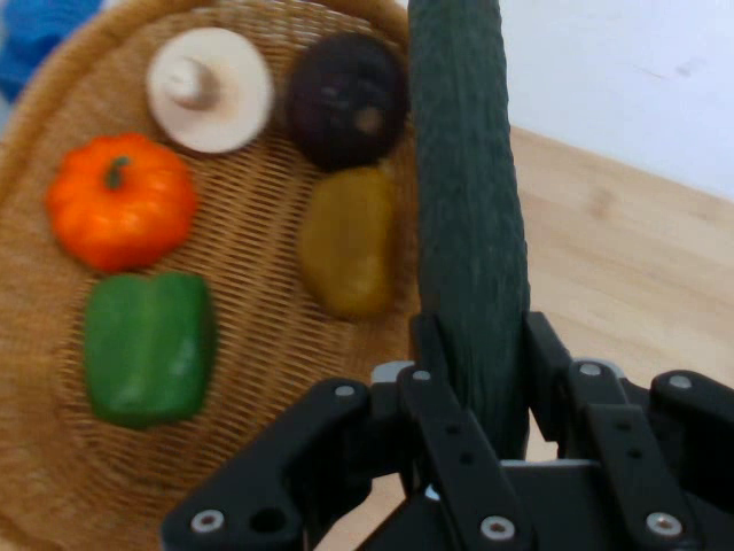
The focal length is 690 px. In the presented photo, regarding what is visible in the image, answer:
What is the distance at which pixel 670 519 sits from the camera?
95 millimetres

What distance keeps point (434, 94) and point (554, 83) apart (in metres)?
0.326

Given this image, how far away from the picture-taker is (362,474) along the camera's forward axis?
0.147 meters

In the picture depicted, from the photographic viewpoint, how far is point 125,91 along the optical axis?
453mm

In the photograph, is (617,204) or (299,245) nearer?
(299,245)

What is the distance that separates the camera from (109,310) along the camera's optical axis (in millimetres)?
357

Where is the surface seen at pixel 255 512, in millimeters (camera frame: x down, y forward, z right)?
(36, 106, -17)

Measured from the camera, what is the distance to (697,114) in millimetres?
486

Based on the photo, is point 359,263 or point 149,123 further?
point 149,123

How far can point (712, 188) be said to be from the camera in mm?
463

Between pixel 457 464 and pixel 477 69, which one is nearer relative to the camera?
pixel 457 464

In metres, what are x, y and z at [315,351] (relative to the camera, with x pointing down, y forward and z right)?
(0.047, 0.418, -0.031)

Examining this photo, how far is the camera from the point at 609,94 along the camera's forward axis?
495mm

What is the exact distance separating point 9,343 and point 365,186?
0.736 ft

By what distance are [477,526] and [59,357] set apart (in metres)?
0.379

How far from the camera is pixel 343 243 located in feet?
1.262

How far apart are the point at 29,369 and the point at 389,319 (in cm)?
21.1

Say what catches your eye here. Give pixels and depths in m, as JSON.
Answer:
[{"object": "green pepper", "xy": [146, 346], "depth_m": 0.353}]
